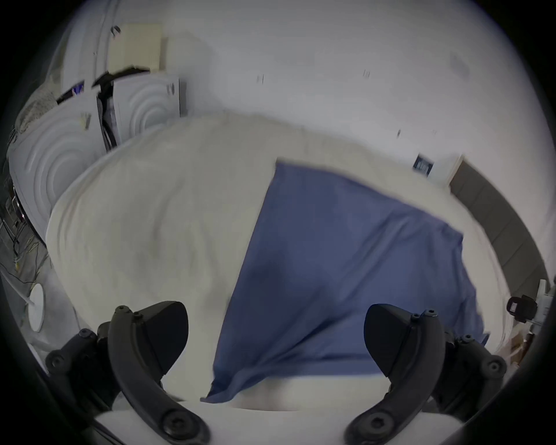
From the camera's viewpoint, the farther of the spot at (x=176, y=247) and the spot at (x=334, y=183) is the spot at (x=334, y=183).
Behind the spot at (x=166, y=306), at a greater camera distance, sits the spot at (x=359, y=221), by 0.27 metres.
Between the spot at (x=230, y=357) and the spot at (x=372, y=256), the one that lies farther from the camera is the spot at (x=372, y=256).
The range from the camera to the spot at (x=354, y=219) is 0.34 metres.
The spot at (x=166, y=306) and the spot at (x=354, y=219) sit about 0.35 metres from each other.
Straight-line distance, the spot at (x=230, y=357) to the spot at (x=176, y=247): 0.17 metres.
